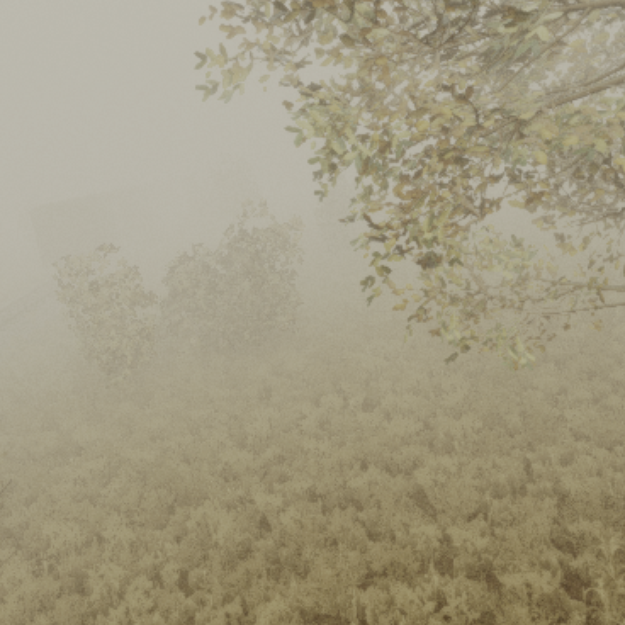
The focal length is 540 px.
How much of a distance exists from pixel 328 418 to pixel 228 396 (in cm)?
312

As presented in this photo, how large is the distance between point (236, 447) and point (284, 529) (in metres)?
3.83

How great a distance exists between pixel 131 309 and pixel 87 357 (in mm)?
2459

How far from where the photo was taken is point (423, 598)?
710 cm

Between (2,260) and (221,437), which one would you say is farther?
(2,260)

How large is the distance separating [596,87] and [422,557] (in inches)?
268

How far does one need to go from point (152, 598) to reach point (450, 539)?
438 cm

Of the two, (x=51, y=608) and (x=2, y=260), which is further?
(x=2, y=260)

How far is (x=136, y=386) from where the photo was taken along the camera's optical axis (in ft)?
52.7

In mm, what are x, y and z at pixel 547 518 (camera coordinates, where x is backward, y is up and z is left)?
(-8419, -2916, -3386)

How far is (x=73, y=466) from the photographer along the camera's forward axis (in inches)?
476

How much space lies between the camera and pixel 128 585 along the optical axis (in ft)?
28.9

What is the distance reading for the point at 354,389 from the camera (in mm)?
13240

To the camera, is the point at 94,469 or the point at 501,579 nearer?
the point at 501,579

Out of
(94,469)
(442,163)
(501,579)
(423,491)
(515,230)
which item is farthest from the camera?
(515,230)

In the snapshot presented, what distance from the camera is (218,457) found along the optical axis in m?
11.4

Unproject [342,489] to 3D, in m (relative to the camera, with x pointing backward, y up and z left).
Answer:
(-9.99, -3.03, -0.50)

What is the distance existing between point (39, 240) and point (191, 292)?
23.6 metres

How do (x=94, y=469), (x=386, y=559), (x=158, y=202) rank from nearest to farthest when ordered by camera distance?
(x=386, y=559) → (x=94, y=469) → (x=158, y=202)

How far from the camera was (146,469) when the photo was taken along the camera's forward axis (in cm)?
1172

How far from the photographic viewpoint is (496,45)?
469cm
